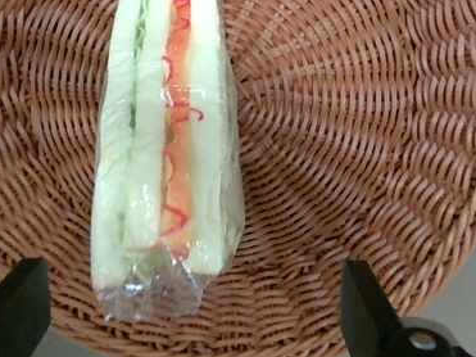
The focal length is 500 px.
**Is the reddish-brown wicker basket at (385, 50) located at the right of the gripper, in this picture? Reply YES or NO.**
YES

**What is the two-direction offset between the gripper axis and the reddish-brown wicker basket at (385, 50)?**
right: 92 mm, then up: 65 mm

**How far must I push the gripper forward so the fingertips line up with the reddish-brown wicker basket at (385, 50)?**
about 112 mm

